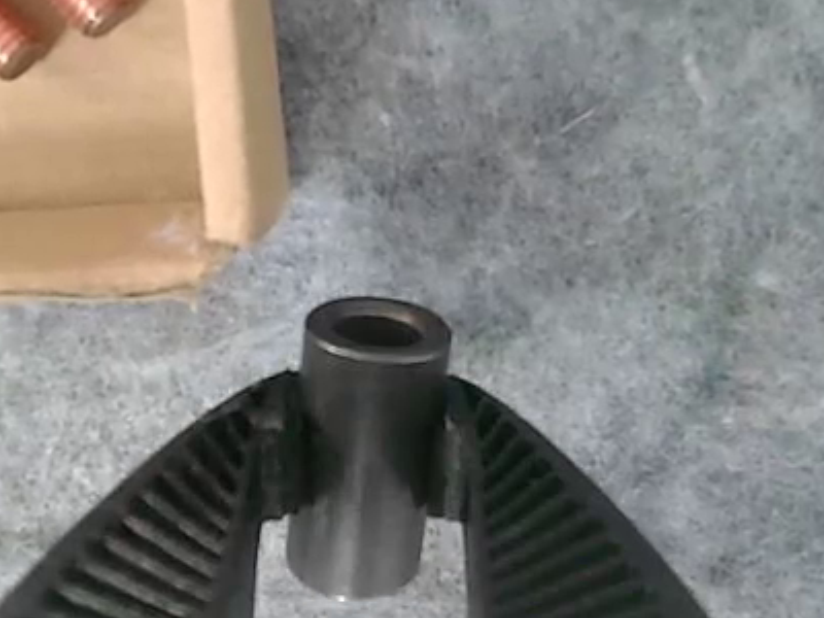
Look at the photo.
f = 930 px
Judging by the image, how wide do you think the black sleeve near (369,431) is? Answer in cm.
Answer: 1.7 cm
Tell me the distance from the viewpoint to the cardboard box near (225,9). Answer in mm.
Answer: 109 mm
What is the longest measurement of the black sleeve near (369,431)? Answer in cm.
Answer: 4.0 cm
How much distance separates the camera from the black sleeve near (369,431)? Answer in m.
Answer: 0.116 m
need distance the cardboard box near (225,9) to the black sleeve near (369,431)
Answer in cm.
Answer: 5.4 cm
